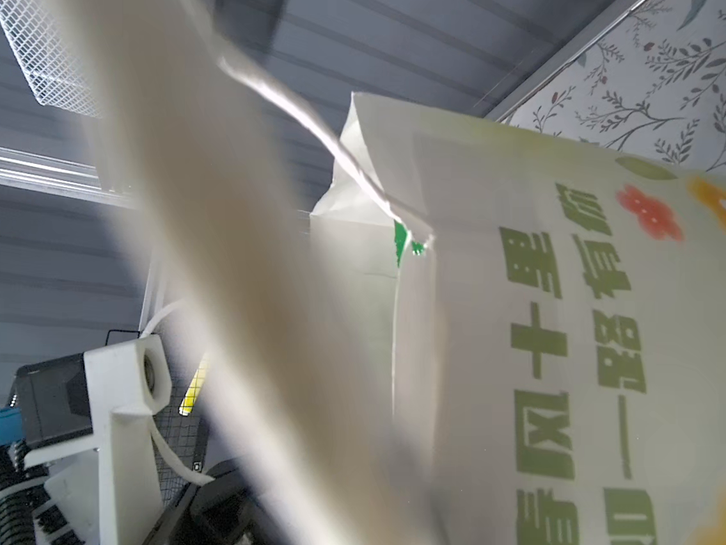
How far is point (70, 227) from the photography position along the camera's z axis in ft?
2.61

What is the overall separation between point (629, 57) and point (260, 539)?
0.43 metres

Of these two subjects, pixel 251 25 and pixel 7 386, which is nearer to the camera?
pixel 251 25

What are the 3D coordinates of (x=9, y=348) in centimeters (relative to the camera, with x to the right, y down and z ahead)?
(-53.6, 10.9, 72.8)

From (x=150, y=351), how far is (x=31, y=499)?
65 mm

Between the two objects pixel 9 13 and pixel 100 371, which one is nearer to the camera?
pixel 100 371

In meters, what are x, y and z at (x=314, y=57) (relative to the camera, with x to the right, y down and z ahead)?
(-0.054, -0.237, 0.512)

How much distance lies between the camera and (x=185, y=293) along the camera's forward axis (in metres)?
0.10

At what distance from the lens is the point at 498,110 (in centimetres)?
53.4

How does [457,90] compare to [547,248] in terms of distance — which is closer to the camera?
[547,248]

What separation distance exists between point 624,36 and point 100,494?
0.47 m

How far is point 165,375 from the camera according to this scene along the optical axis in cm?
20.8

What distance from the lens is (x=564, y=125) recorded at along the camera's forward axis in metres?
0.42

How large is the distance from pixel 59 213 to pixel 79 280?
11.5cm

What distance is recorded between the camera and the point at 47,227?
2.576 feet

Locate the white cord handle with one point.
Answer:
[227,290]

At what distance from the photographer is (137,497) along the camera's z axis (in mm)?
190

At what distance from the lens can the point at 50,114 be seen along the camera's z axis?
66.1 cm
